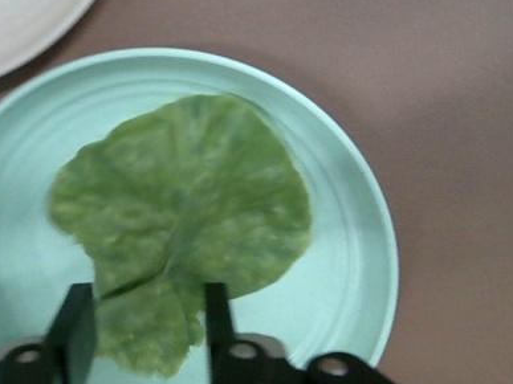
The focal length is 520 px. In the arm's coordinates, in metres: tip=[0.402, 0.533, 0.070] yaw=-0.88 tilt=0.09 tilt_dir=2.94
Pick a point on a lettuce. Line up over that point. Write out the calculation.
Lettuce: pixel (179, 219)
Where the gripper would land: (163, 243)
Gap right in the image: about 0.007 m
Gap up in the image: about 0.010 m
Image right, in the arm's axes = (cos(yaw), sin(yaw)) = (cos(-0.88), sin(-0.88)) = (0.637, -0.771)
Image up, in the arm's axes = (-sin(yaw), cos(yaw)) = (0.771, 0.637)
Move = gap right * image right + gap up * image up = 0.007 * (0.637, -0.771) + 0.010 * (0.771, 0.637) = (0.012, 0.001) m
New position = tip + move = (0.402, 0.533) + (0.012, 0.001) = (0.414, 0.534) m
Distance to move = sqrt(0.012^2 + 0.001^2) = 0.012 m
Lined up to begin with (within 0.02 m)? 0.012 < 0.02, so yes
